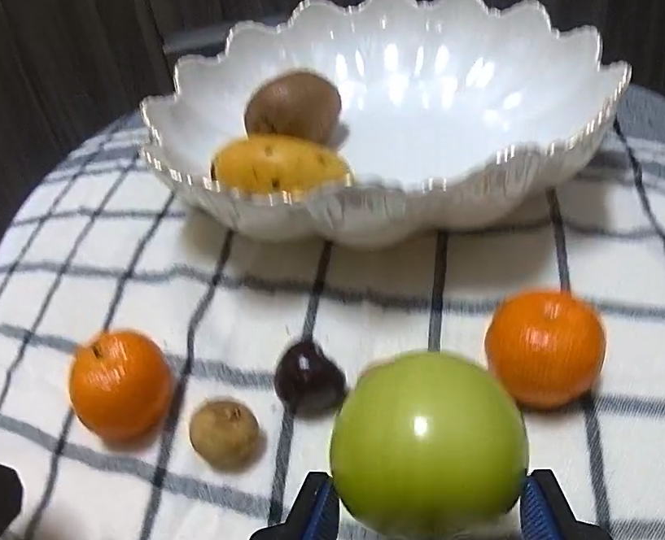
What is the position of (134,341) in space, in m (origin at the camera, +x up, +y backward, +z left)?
(-0.027, -0.200, 0.085)

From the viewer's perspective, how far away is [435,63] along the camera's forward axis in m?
0.37

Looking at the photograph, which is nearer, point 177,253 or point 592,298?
point 592,298

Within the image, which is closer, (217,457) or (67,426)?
(217,457)

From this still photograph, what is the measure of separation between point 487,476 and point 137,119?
466 mm

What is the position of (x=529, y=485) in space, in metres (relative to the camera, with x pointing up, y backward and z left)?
(-0.047, -0.097, -0.043)

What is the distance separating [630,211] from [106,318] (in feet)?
0.99

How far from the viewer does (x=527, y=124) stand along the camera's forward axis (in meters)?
0.30

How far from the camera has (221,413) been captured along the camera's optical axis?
17.9 centimetres

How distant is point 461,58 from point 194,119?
20.1cm

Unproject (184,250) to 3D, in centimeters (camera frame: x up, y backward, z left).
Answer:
(1.3, -28.8, 8.7)

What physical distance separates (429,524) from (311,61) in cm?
36.6

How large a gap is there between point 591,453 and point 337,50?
34.7 centimetres

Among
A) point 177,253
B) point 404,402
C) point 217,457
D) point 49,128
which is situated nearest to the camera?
point 404,402

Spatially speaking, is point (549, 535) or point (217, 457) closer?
point (549, 535)

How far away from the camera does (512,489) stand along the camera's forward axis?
94 millimetres

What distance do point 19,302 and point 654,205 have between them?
15.91 inches

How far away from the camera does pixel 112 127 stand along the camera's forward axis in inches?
17.82

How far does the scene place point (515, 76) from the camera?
0.33 metres

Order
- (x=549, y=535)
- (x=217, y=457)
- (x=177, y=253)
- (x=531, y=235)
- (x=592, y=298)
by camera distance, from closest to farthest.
1. (x=549, y=535)
2. (x=217, y=457)
3. (x=592, y=298)
4. (x=531, y=235)
5. (x=177, y=253)

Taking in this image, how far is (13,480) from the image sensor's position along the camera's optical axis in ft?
0.43

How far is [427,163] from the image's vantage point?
11.76 inches

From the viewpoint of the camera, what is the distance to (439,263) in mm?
246
